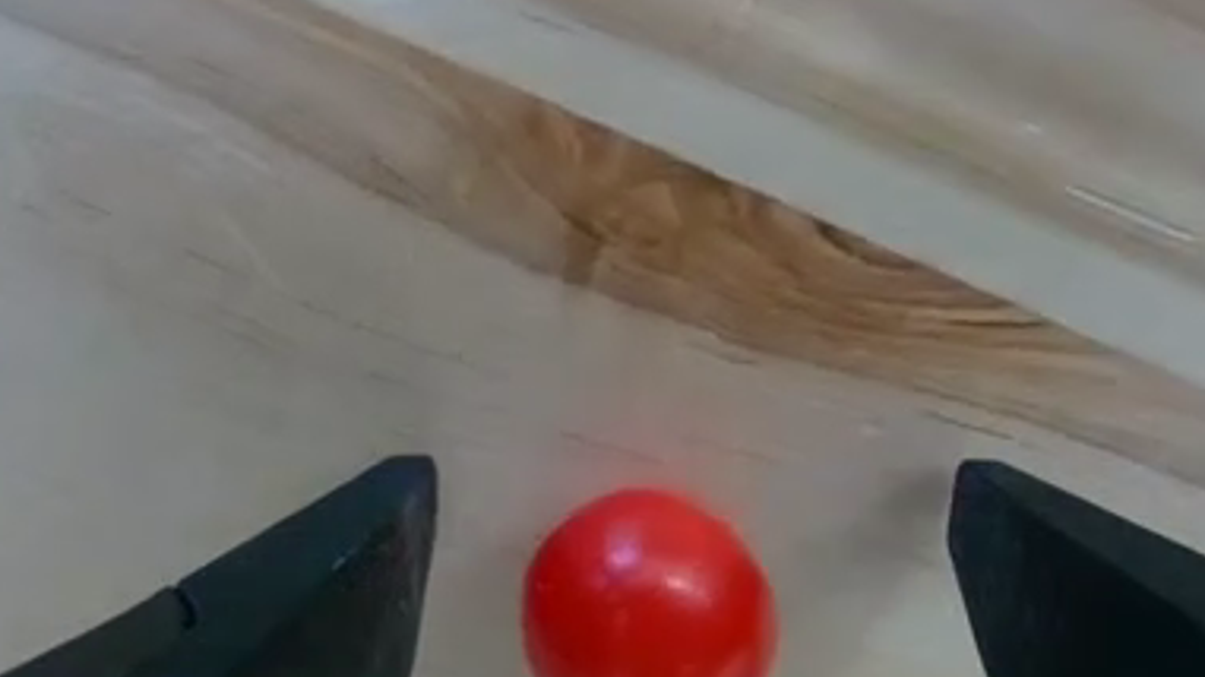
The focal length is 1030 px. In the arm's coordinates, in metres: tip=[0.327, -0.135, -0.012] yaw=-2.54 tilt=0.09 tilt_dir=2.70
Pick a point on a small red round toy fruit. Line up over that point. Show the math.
Small red round toy fruit: pixel (646, 618)
Spot straight below the gripper: (713, 513)
Error right in the image ≈ -0.008 m
Error up in the image ≈ -0.004 m
Image right, in the arm's axes = (cos(yaw), sin(yaw)) = (cos(-2.54), sin(-2.54)) = (-0.824, -0.566)
Image up, in the arm's axes = (-sin(yaw), cos(yaw)) = (0.566, -0.824)
Move = error right · image right + error up · image up = -0.008 · (-0.824, -0.566) + (-0.004) · (0.566, -0.824) = (0.004, 0.008) m
Goal = tip + move = (0.327, -0.135) + (0.004, 0.008) = (0.331, -0.127) m
Distance to move = √(0.004² + 0.008²) = 0.009 m
Already lined up (within 0.02 m)? 0.009 < 0.02, so yes
